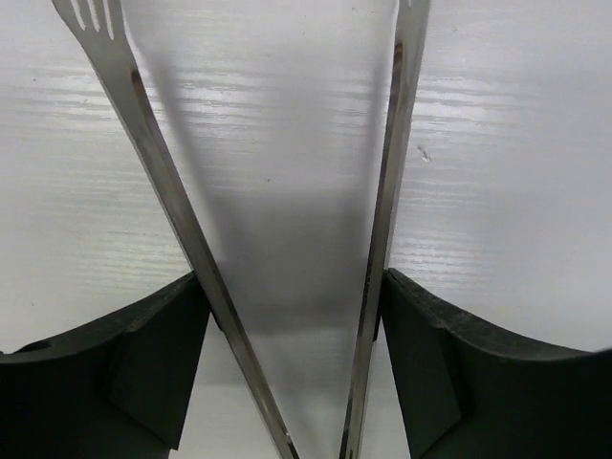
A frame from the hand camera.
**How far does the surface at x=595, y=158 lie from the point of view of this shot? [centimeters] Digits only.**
13.5

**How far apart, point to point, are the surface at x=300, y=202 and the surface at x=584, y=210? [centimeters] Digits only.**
10.8

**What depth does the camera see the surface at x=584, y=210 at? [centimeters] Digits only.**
14.1

